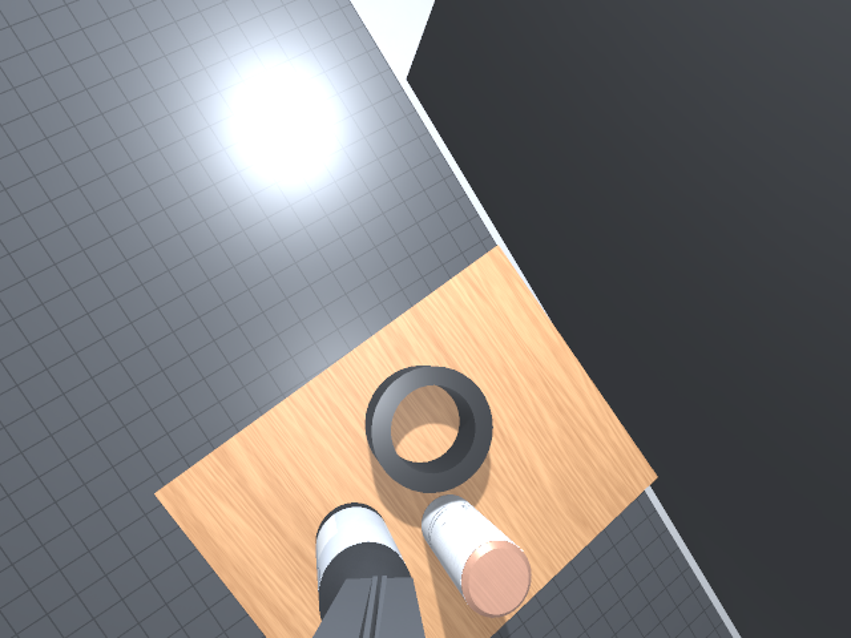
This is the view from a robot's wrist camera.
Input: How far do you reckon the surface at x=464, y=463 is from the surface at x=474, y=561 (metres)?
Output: Roughly 0.101 meters
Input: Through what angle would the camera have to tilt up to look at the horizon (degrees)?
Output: Roughly 76°
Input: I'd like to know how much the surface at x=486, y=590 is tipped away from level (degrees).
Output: Roughly 0°
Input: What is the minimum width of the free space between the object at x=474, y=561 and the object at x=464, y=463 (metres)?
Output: Roughly 0.017 meters
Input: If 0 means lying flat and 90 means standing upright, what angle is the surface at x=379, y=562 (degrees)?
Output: Roughly 60°
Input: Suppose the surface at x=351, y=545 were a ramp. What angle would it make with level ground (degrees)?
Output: Roughly 90°
